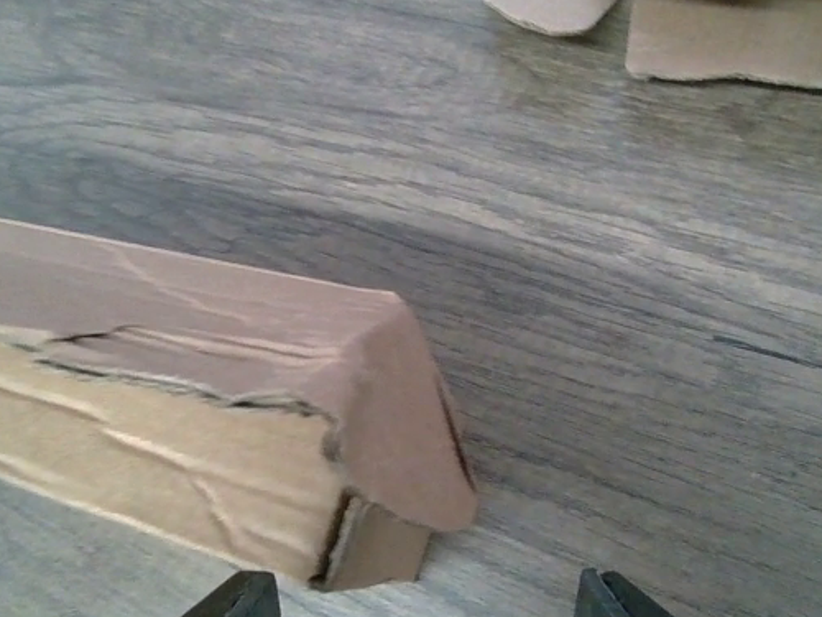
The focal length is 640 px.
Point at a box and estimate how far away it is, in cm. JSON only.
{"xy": [257, 418], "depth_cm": 10.9}
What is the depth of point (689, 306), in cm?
19.7
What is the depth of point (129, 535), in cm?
22.3
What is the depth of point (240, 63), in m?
0.281
